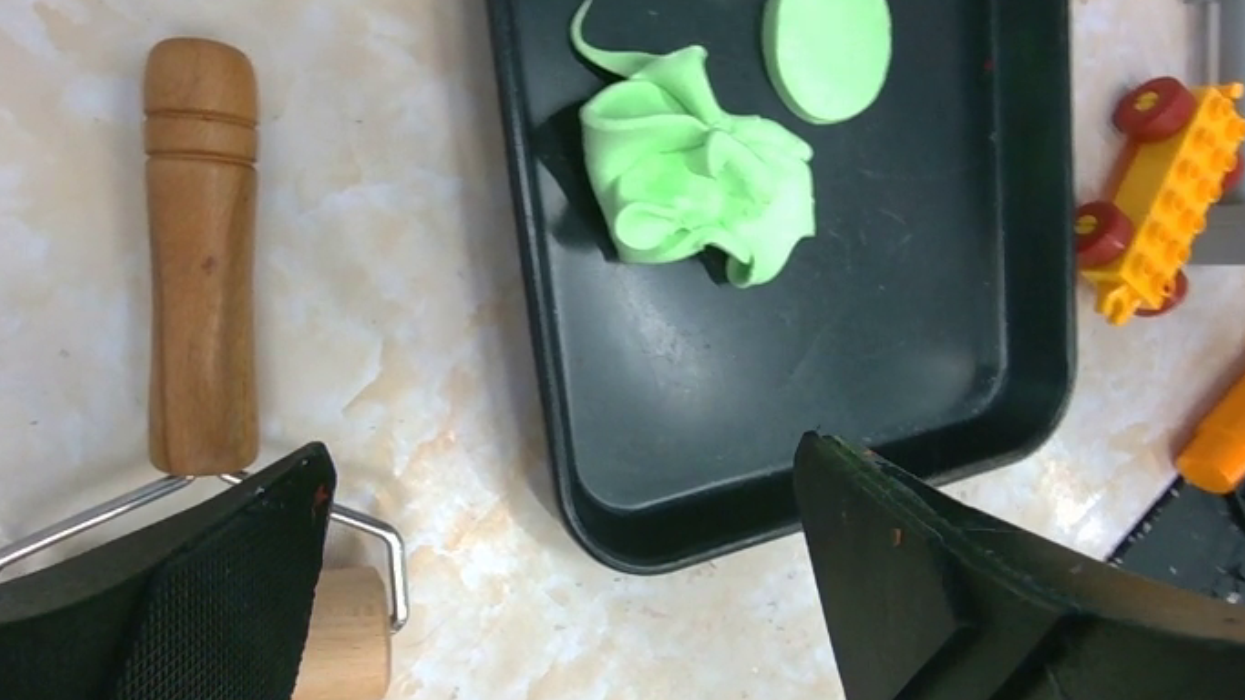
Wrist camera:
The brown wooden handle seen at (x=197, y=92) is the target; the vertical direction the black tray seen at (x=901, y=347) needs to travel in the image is up.
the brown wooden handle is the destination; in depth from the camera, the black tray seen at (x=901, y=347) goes closer
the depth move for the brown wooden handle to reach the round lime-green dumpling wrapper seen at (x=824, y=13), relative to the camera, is farther
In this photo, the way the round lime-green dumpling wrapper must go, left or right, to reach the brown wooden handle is left.
